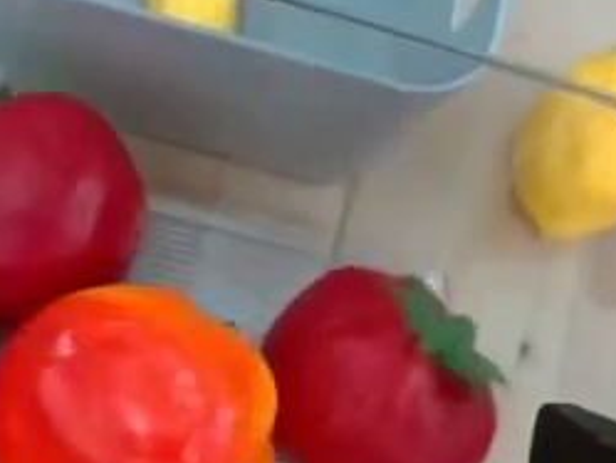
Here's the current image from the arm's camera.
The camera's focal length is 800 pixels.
which one is more distant the spot at x=102, y=382 or the spot at x=285, y=21 Answer: The spot at x=285, y=21 is more distant.
which one is more distant the spot at x=238, y=224 or the spot at x=201, y=392 Answer: The spot at x=238, y=224 is more distant.
What's the camera's distance to the spot at x=585, y=214? Answer: Depth: 290 mm.
The spot at x=300, y=152 is less than 180 mm from camera, true? Answer: no
Where along the depth axis is the spot at x=550, y=233, counting from the camera? Answer: 303 mm.
How far does the spot at x=201, y=392 sit from the spot at x=585, y=214? Answer: Roughly 167 mm.
